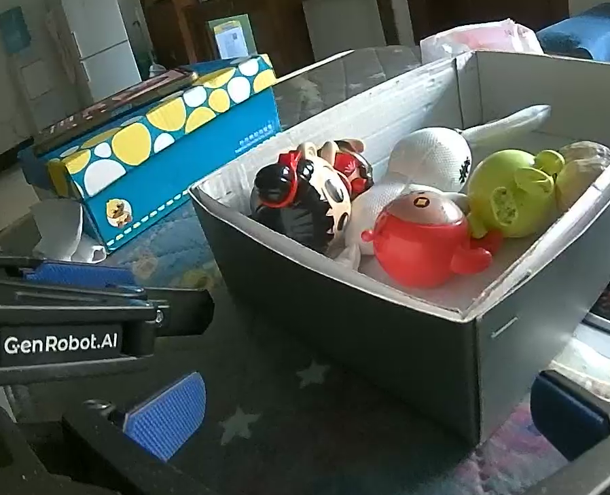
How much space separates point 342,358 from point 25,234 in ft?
1.372

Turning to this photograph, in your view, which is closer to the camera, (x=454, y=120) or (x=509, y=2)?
(x=454, y=120)

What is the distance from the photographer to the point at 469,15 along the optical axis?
228.4 cm

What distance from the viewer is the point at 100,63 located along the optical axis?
12.512 feet

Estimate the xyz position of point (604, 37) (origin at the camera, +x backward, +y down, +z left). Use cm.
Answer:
(-113.0, -58.9, -80.7)

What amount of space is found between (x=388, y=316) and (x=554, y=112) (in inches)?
11.37

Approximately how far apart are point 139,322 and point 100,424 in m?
0.056

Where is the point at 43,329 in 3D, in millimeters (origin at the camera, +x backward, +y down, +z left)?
(-110, 19, 64)

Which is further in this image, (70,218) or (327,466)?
(70,218)

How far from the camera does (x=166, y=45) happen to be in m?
4.121

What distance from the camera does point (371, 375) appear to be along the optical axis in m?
0.209

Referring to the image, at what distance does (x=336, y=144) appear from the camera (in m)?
0.308

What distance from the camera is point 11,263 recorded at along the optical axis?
0.613ft

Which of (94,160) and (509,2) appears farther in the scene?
(509,2)

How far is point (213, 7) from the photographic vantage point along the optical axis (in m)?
2.347

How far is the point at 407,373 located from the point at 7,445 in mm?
143

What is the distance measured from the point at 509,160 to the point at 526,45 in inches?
12.73

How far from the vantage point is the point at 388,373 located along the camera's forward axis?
0.638 feet

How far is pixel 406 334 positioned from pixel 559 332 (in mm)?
79

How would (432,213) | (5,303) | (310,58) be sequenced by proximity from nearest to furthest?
(5,303)
(432,213)
(310,58)

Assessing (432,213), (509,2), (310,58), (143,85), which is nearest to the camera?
(432,213)

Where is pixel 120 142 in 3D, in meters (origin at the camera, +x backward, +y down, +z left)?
(-0.375, -0.081, 0.147)

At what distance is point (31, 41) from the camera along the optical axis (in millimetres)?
3728
